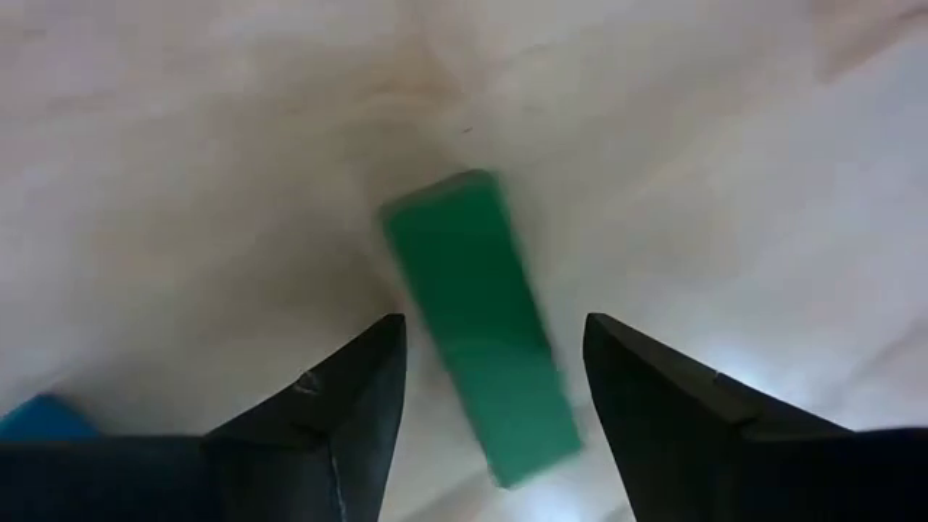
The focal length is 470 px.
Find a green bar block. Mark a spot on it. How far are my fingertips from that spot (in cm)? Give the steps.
Where the fingertips would meet: pixel (507, 339), depth: about 10.9 cm
Green bar block: pixel (479, 321), depth: about 10.6 cm
Ahead = object depth - fingertip depth = 10.6 - 10.9 = -0.3 cm
Right of the fingertips: about -0.7 cm
Down from the fingertips: about -0.5 cm
Total distance = sqrt(ahead^2 + right^2 + down^2) = sqrt((-0.3)^2 + (-0.7)^2 + (-0.5)^2) = 0.9 cm
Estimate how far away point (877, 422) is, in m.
0.169
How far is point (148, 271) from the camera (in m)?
0.091
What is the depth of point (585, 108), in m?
0.107
